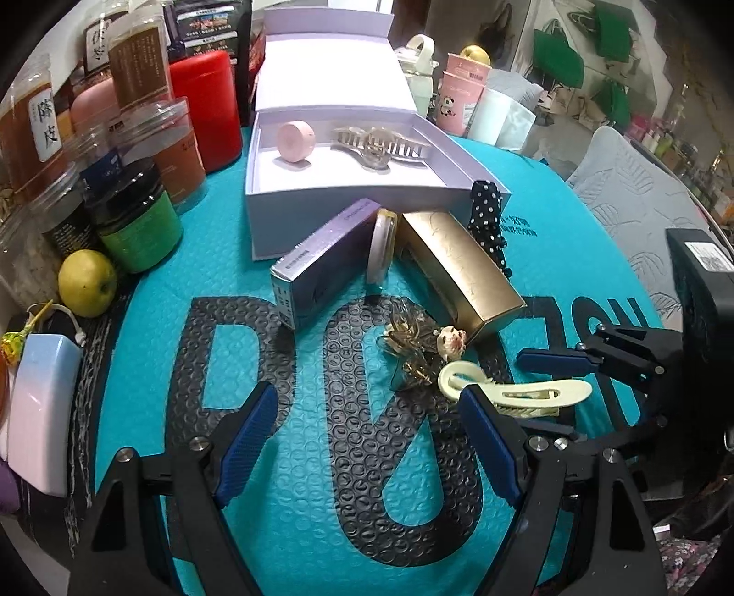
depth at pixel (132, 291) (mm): 173
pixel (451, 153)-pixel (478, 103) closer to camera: pixel (451, 153)
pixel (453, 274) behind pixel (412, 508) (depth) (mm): 50
